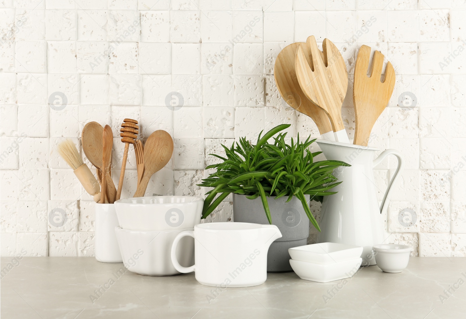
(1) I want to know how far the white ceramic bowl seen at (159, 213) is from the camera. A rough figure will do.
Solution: Roughly 72 cm from the viewpoint.
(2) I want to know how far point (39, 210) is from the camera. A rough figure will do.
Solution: Roughly 88 cm from the viewpoint.
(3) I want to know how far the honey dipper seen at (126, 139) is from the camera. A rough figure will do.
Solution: Roughly 85 cm from the viewpoint.
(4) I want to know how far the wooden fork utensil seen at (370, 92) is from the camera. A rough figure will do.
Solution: Roughly 86 cm from the viewpoint.
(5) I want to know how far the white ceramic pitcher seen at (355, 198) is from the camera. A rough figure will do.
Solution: Roughly 79 cm from the viewpoint.
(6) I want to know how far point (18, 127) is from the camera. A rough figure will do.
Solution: Roughly 89 cm from the viewpoint.
